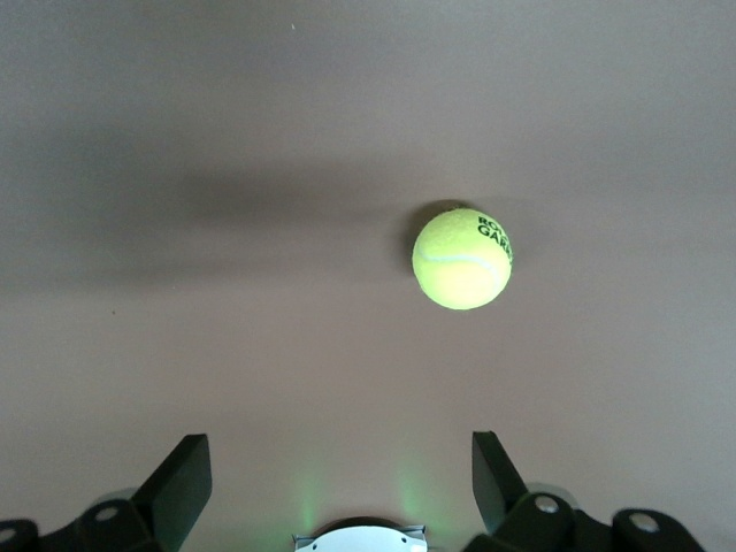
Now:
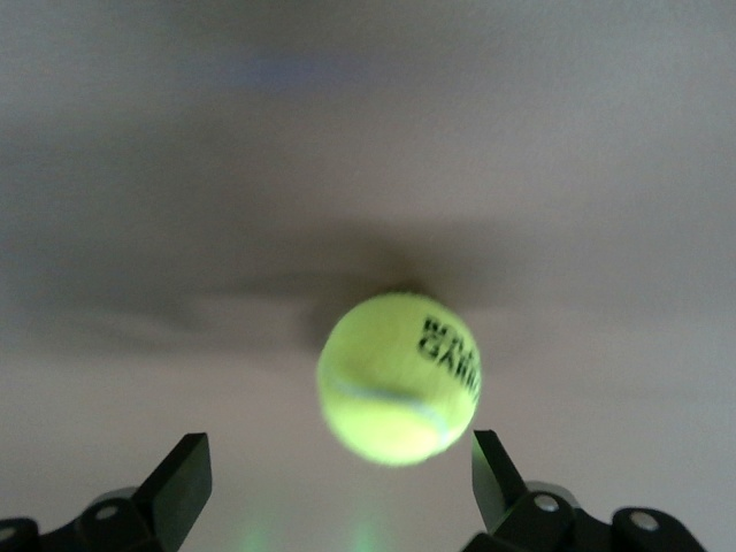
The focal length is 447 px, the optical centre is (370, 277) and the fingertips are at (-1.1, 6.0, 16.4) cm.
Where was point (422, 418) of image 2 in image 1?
[484, 268]
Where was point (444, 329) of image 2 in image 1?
[490, 222]
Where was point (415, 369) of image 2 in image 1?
[478, 241]
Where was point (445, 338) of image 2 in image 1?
[491, 226]
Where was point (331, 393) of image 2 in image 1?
[423, 263]
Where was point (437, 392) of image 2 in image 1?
[491, 256]
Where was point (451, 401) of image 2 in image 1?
[499, 260]
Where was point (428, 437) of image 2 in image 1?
[487, 282]
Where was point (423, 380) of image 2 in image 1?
[483, 247]
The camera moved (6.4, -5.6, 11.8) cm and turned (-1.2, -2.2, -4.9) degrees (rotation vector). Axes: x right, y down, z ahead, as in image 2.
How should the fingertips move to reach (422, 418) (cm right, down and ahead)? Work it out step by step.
Same point in image 1: (484, 268)
Lens distortion: small
Corrected for the turn = (484, 268) rotated by (1.2, 2.2, 4.9) degrees = (503, 269)
Parallax in y = 269 - 418 = -149 px
Pixels from centre = 269 - 277 = -8 px
Depth = (focal length · move down - pixels from centre · move ahead) / parallax = (447 · (-5.6) - (-8) · 11.8) / (-149) = (-2503.2 - (-94.4)) / (-149) = -2408.8 / (-149) = 16.2 cm
Right of the camera = (x - centre x) · depth / focal length = (422 - 370) · 16.2 / 447 = 1.9 cm
Down from the camera = (y - centre y) · depth / focal length = (418 - 277) · 16.2 / 447 = 5.1 cm
Offset = (right, down, depth) - fingertips = (1.9, 5.1, 16.2) - (-1.1, 6.0, 16.4) = (3.0, -0.9, -0.2) cm
Between the fingers? maybe
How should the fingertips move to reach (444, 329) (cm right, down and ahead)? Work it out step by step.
Same point in image 1: (490, 222)
Lens distortion: small
Corrected for the turn = (490, 222) rotated by (1.2, 2.2, 4.9) degrees = (514, 223)
Parallax in y = 223 - 329 = -106 px
Pixels from centre = 223 - 277 = -54 px
Depth = (focal length · move down - pixels from centre · move ahead) / parallax = (447 · (-5.6) - (-54) · 11.8) / (-106) = (-2503.2 - (-637.2)) / (-106) = -1866 / (-106) = 17.6 cm
Right of the camera = (x - centre x) · depth / focal length = (444 - 370) · 17.6 / 447 = 2.9 cm
Down from the camera = (y - centre y) · depth / focal length = (329 - 277) · 17.6 / 447 = 2.0 cm
Offset = (right, down, depth) - fingertips = (2.9, 2.0, 17.6) - (-1.1, 6.0, 16.4) = (4.0, -4.0, 1.2) cm
Between the fingers? no
